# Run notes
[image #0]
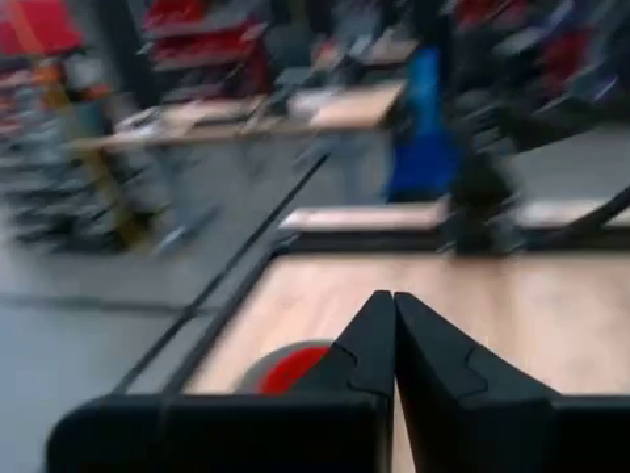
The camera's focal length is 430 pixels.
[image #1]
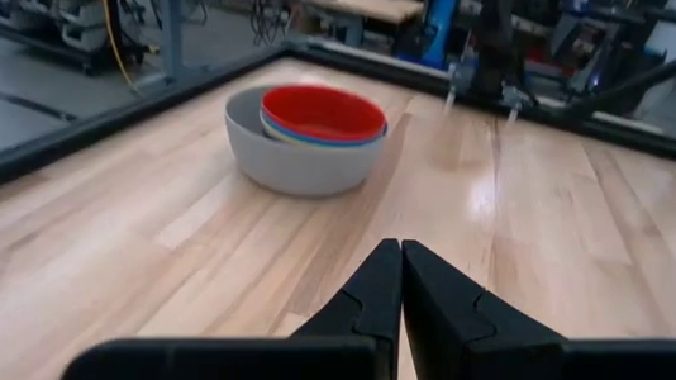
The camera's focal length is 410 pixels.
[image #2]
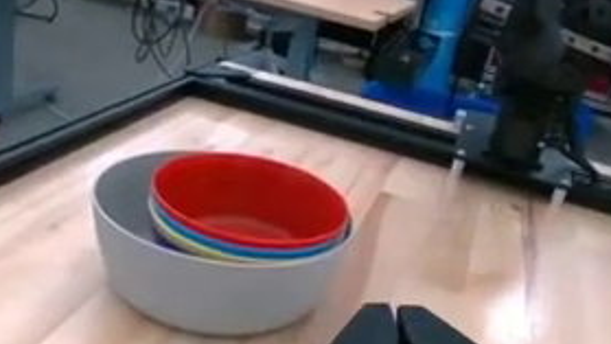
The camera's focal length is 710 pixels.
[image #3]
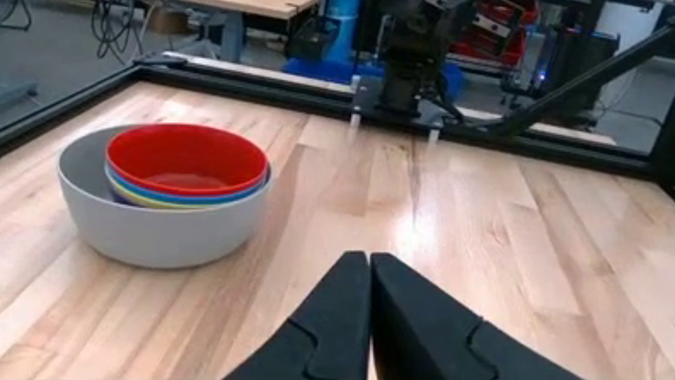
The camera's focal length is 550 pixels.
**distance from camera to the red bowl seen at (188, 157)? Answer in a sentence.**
In camera coordinates, the red bowl seen at (188, 157) has a depth of 464 mm.

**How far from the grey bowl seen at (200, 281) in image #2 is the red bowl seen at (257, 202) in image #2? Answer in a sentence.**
The distance of the red bowl seen at (257, 202) in image #2 from the grey bowl seen at (200, 281) in image #2 is about 115 mm.

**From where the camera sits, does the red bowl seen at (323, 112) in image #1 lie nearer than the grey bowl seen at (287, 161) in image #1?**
No

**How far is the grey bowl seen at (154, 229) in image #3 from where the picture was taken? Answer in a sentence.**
The camera is separated from the grey bowl seen at (154, 229) in image #3 by 360 mm.

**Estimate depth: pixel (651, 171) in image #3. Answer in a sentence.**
The distance between the lens and pixel (651, 171) in image #3 is 742 mm.

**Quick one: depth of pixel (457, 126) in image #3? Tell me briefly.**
Pixel (457, 126) in image #3 sits 750 mm from the camera.

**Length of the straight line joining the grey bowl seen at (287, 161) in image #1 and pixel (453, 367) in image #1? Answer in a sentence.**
In the real scene, the grey bowl seen at (287, 161) in image #1 and pixel (453, 367) in image #1 are separated by 295 mm, point to point.

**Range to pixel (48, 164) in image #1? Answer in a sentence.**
Pixel (48, 164) in image #1 appears at a camera distance of 368 mm.

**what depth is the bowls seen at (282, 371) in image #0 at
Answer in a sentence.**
The bowls seen at (282, 371) in image #0 sits 458 mm from the camera.

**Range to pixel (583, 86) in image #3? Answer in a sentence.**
Relative to the camera, pixel (583, 86) in image #3 sits at a depth of 734 mm.

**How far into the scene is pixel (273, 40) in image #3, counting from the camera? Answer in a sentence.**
The camera is separated from pixel (273, 40) in image #3 by 3620 mm.

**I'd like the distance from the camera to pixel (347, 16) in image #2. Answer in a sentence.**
The picture puts pixel (347, 16) in image #2 at a depth of 2021 mm.

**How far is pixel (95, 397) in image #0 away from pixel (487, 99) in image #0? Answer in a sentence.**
Taking depth into account, pixel (95, 397) in image #0 and pixel (487, 99) in image #0 are 1915 mm apart.

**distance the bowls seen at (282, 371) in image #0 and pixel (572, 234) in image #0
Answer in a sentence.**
The direct distance between the bowls seen at (282, 371) in image #0 and pixel (572, 234) in image #0 works out to 494 mm.

